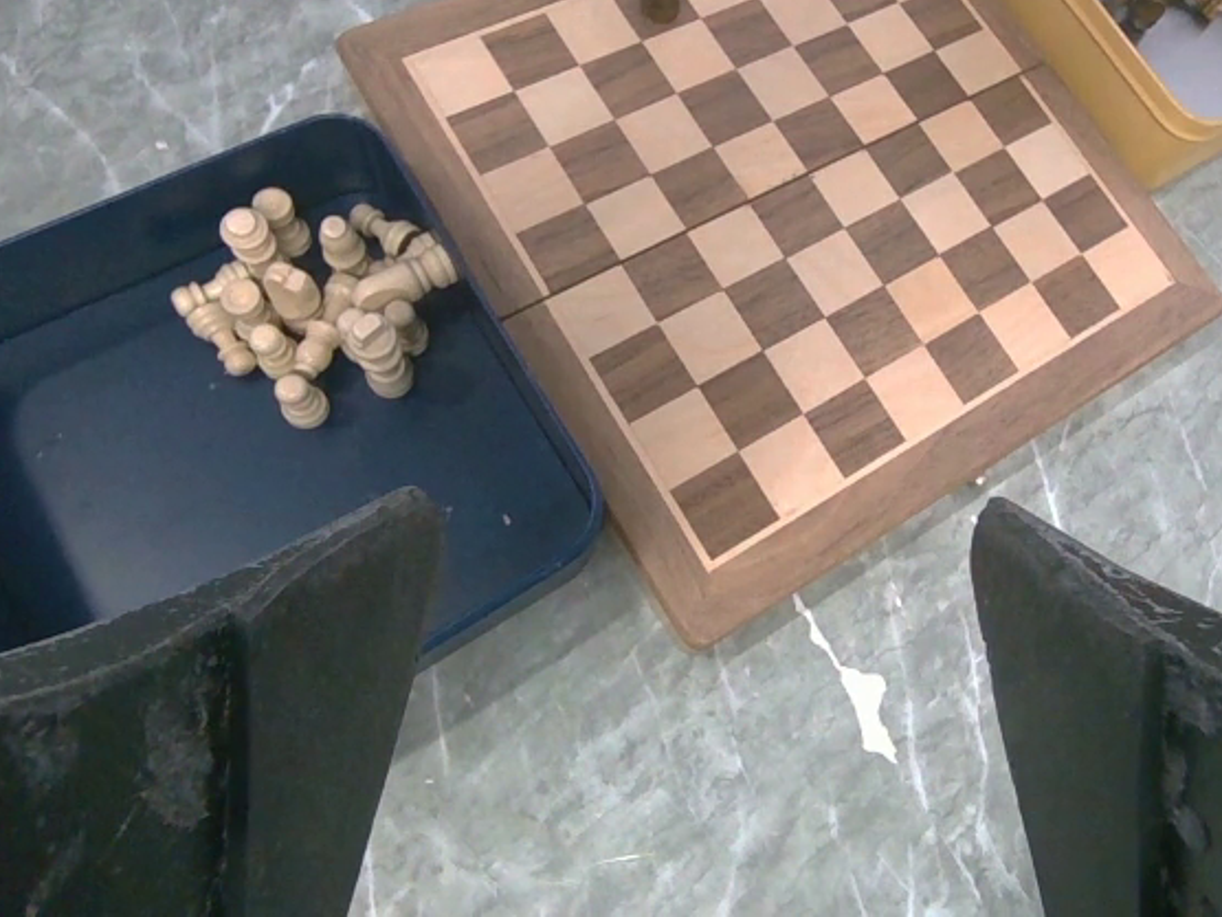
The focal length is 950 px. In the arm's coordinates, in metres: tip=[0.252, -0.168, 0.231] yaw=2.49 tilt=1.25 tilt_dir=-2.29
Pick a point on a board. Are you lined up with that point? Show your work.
Board: pixel (816, 245)
Where the gripper would land if lowered straight down: (608, 647)
Error right in the image ≈ 0.075 m
Error up in the image ≈ 0.163 m
Image right, in the arm's axes = (cos(yaw), sin(yaw)) = (cos(2.49), sin(2.49)) = (-0.795, 0.606)
Image up, in the arm's axes = (-sin(yaw), cos(yaw)) = (-0.606, -0.795)
Move = error right × image right + error up × image up = 0.075 × (-0.795, 0.606) + 0.163 × (-0.606, -0.795) = (-0.158, -0.084) m
Goal = tip + move = (0.252, -0.168) + (-0.158, -0.084) = (0.094, -0.252) m
Distance to move = √((-0.158)² + (-0.084)²) = 0.179 m
Lined up (within 0.02 m)? 0.179 ≥ 0.02, so no
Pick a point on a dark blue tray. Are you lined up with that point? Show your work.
Dark blue tray: pixel (93, 471)
Where the gripper would land if lowered straight down: (608, 647)
Error right in the image ≈ -0.188 m
Error up in the image ≈ 0.055 m
Image right, in the arm's axes = (cos(yaw), sin(yaw)) = (cos(2.49), sin(2.49)) = (-0.795, 0.606)
Image up, in the arm's axes = (-sin(yaw), cos(yaw)) = (-0.606, -0.795)
Move = error right × image right + error up × image up = -0.188 × (-0.795, 0.606) + 0.055 × (-0.606, -0.795) = (0.116, -0.158) m
Goal = tip + move = (0.252, -0.168) + (0.116, -0.158) = (0.368, -0.326) m
Distance to move = √(0.116² + (-0.158)²) = 0.196 m
Lined up (within 0.02 m)? 0.196 ≥ 0.02, so no
